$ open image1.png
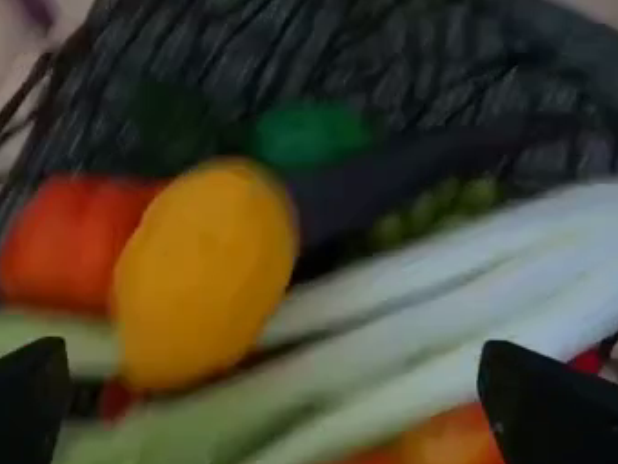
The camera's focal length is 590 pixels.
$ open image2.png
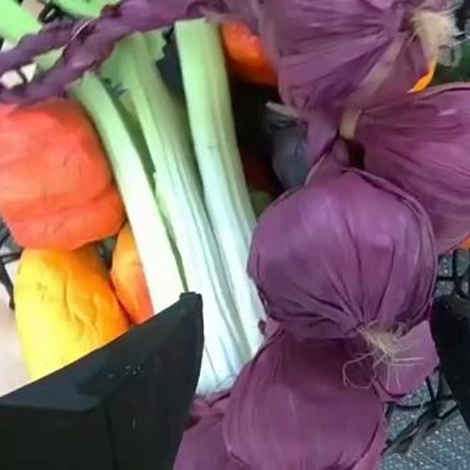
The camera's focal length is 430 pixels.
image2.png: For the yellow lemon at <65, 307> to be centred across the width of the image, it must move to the right.
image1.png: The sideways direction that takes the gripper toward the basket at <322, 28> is right.
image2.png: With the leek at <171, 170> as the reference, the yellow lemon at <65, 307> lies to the left in the picture.
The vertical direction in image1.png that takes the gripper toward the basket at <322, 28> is up.
